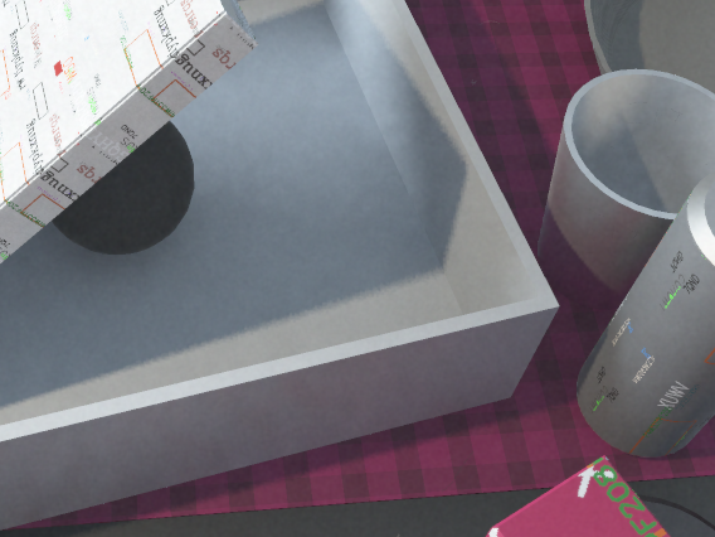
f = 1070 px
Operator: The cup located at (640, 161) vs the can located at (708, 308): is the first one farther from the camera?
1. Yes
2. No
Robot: 1
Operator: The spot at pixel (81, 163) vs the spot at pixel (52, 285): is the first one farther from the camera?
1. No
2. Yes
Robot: 1
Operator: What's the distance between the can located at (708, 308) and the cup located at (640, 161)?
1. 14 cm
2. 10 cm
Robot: 1
